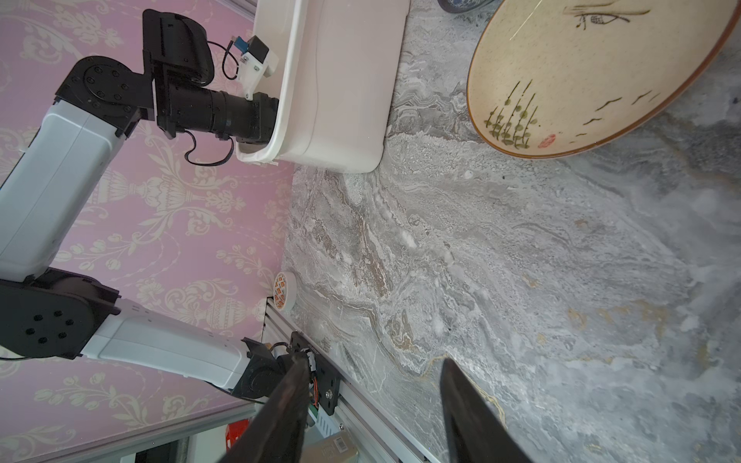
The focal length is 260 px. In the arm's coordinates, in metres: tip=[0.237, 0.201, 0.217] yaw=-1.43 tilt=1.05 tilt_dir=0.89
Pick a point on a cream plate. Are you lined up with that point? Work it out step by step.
Cream plate: pixel (581, 80)
Where the gripper would land if lowered straight down: (557, 328)
Offset right in the image ~ 0.046 m
Offset up in the image ~ 0.197 m
Image right, in the arm's axes = (cos(yaw), sin(yaw)) = (cos(-1.43), sin(-1.43)) = (0.140, -0.990)
Image up, in the arm's axes = (-sin(yaw), cos(yaw)) = (0.990, 0.140)
Move = offset right * image right + offset up * image up = 0.046 * (0.140, -0.990) + 0.197 * (0.990, 0.140) = (0.201, -0.018) m
Goal = tip + move = (0.237, 0.201) + (0.201, -0.018) = (0.438, 0.183) m
Length of the move = sqrt(0.201**2 + (-0.018)**2) = 0.202 m
Lined up (within 0.02 m)? 0.202 >= 0.02, so no
